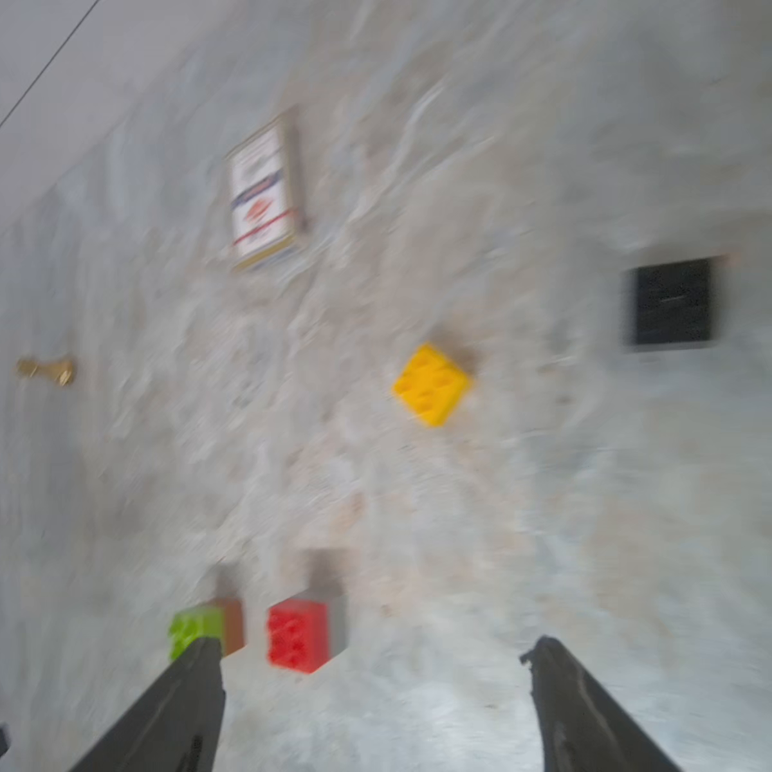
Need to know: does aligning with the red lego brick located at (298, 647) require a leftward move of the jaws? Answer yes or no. yes
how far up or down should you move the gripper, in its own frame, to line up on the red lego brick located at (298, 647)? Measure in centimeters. 14.6 centimetres down
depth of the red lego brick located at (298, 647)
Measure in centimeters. 25.9 centimetres
